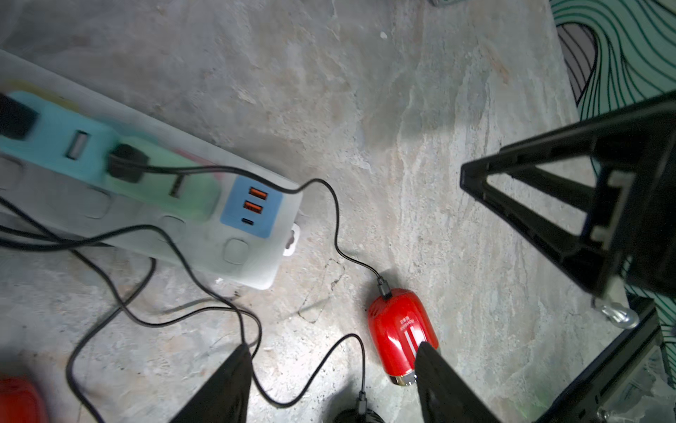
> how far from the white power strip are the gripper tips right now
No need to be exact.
about 17 cm
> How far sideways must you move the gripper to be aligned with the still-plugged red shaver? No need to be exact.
right by 6 cm
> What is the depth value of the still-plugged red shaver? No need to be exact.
about 20 cm
